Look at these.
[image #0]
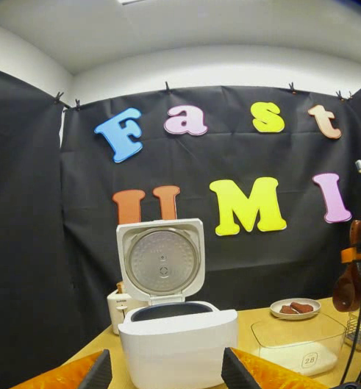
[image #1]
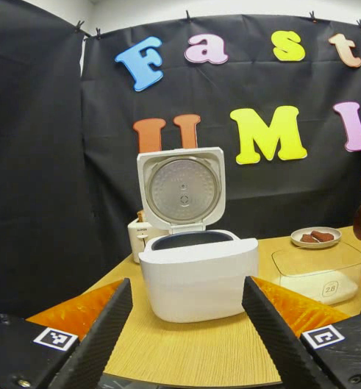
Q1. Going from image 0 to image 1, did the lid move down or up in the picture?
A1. up

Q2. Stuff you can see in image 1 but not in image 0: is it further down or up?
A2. down

